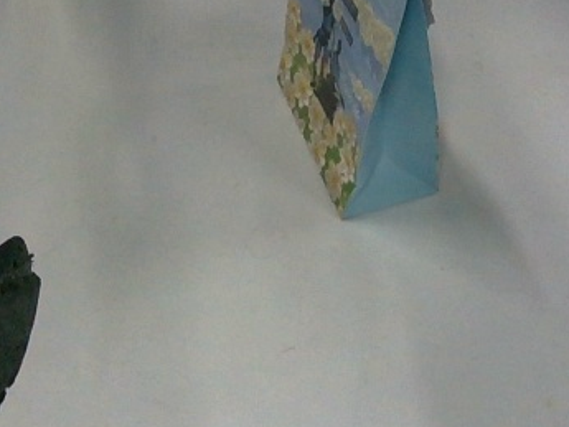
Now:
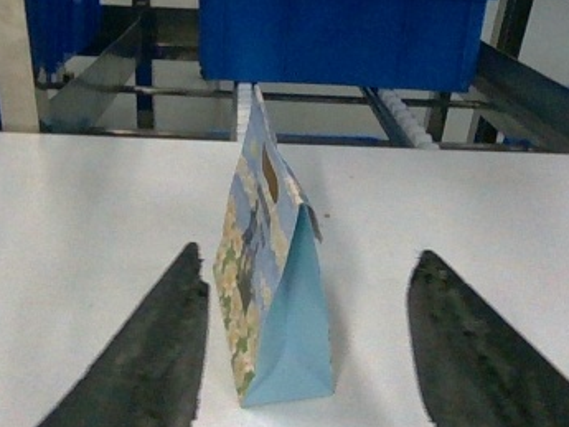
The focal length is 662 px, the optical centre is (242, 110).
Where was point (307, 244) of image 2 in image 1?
[414, 31]
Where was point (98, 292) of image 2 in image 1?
[157, 123]
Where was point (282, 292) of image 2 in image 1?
[386, 90]
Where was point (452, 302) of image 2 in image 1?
on the gripper
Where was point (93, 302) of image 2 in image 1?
[154, 134]
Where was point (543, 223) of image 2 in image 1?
out of view
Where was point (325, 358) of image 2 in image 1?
[432, 156]
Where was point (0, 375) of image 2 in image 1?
[75, 224]
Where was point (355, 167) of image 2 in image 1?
out of view
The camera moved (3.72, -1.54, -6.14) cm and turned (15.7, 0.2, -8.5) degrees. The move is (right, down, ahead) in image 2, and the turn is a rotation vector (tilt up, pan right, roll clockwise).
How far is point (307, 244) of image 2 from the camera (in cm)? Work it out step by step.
Match in image 1: (414, 31)
Lens distortion: small
Corrected for the turn = (414, 31) rotated by (-15.7, -0.2, 8.5) degrees = (410, 240)
Disparity in x = 410 - 307 = 103 px
Pixels from centre = 410 - 242 = 168 px
Depth = (focal length * move right - pixels from centre * move ahead) / disparity = (662 * 3.72 - 168 * (-6.14)) / 103 = (2462.64 - (-1031.52)) / 103 = 3494.16 / 103 = 33.9 cm
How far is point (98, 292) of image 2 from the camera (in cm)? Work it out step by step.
Match in image 1: (157, 123)
Lens distortion: small
Corrected for the turn = (157, 123) rotated by (-15.7, -0.2, 8.5) degrees = (136, 296)
Disparity in x = 136 - 98 = 38 px
Pixels from centre = 136 - 242 = -106 px
Depth = (focal length * move right - pixels from centre * move ahead) / disparity = (662 * 3.72 - (-106) * (-6.14)) / 38 = (2462.64 - 650.84) / 38 = 1811.8 / 38 = 47.7 cm
